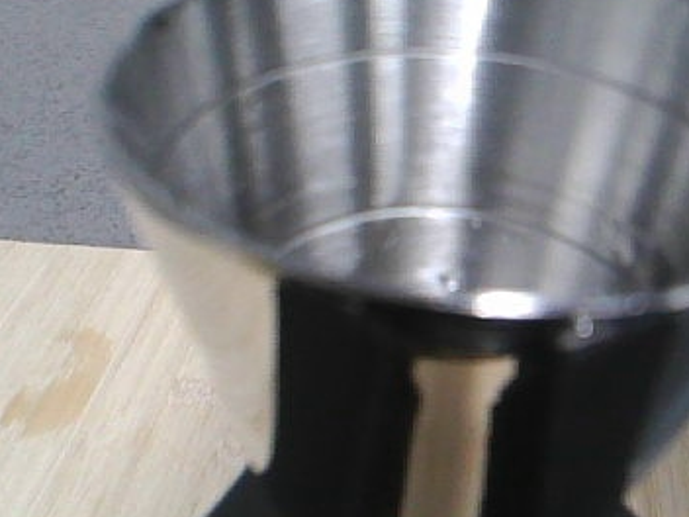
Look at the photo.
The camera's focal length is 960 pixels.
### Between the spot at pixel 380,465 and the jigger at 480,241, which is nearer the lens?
spot at pixel 380,465

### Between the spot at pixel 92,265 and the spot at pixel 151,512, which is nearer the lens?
spot at pixel 151,512

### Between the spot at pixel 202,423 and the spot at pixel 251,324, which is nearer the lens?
spot at pixel 251,324

